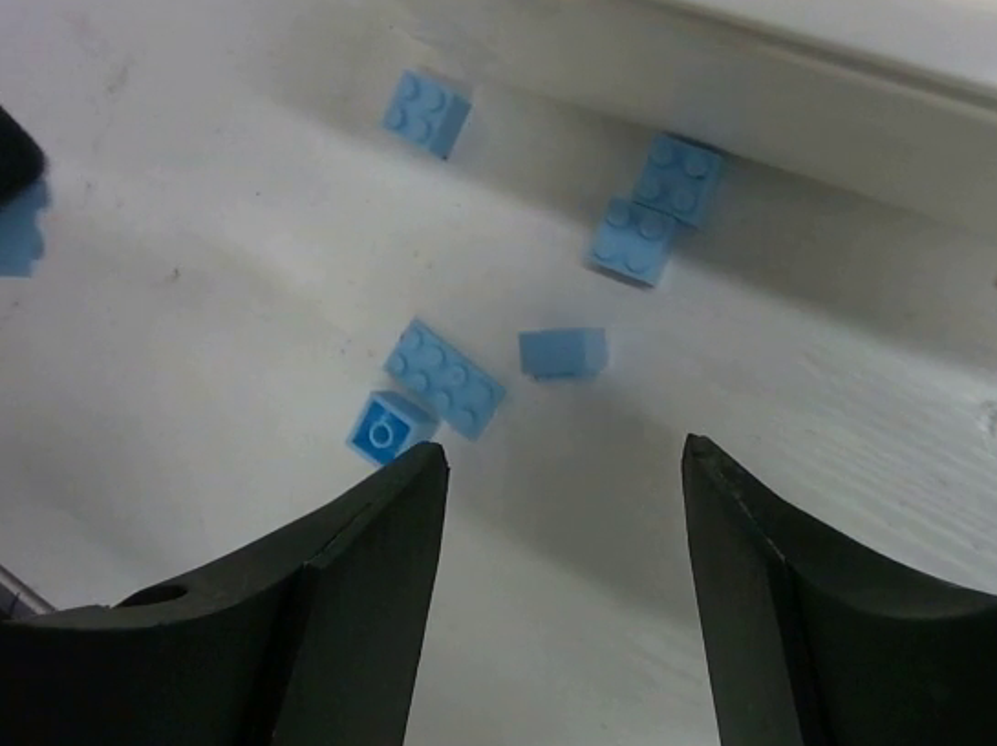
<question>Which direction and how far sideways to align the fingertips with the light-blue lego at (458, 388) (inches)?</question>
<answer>Looks like 1.1 in left.</answer>
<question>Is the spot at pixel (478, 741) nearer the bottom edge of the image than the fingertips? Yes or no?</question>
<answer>Yes.</answer>
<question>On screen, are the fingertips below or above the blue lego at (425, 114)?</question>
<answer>In the frame, the fingertips are below the blue lego at (425, 114).</answer>
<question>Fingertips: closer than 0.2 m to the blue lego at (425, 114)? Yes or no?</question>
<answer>Yes.</answer>
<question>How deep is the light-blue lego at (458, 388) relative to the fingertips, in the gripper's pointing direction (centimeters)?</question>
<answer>That'd be 3.1 cm.</answer>
